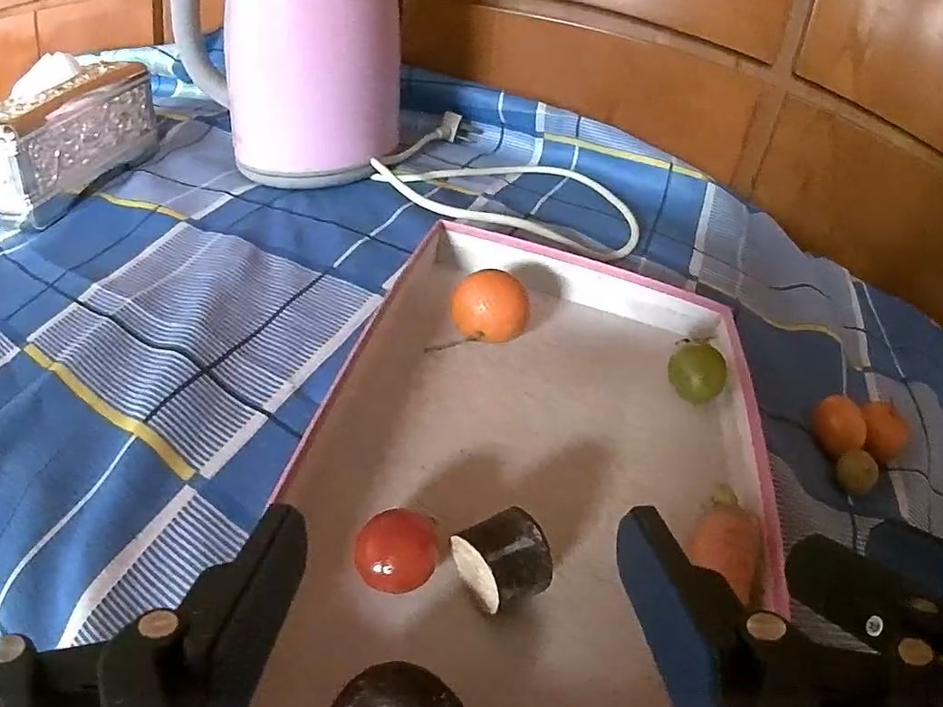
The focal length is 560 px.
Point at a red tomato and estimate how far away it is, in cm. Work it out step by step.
Pixel: (397, 548)
Edge pixels: (353, 550), (437, 550)
Span in the image = 437 - 353 = 84 px
Physical span ≈ 2.9 cm
Distance from the camera = focal length × physical span / span in the image = 560 × 2.9 / 84 = 19.3 cm
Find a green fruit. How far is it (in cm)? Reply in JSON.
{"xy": [698, 367], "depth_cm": 27.3}
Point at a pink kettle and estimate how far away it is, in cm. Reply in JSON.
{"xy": [311, 4], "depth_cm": 32.8}
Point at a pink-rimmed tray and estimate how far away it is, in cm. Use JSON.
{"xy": [562, 421], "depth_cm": 26.3}
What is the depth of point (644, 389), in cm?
28.8
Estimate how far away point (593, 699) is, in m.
0.17
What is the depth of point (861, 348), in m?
0.37
